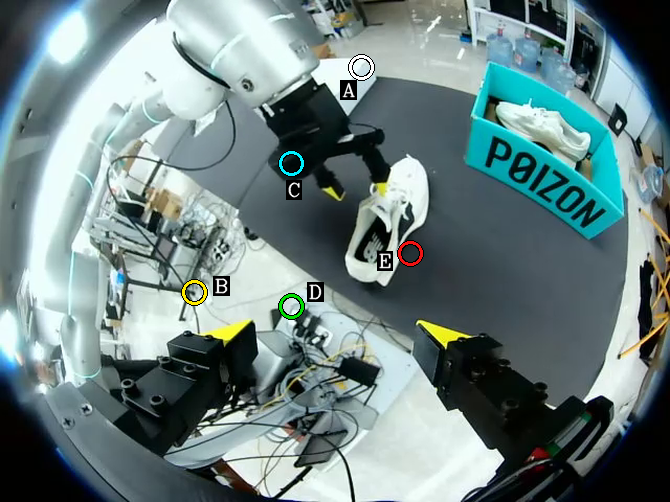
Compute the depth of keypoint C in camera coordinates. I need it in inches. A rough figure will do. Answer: 8 inches.
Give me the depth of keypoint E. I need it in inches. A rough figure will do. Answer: 18 inches.
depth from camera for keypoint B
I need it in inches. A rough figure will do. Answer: 70 inches.
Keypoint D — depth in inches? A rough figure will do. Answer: 49 inches.
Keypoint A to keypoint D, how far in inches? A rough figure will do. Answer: 48 inches.
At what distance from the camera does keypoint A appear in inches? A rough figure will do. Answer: 21 inches.
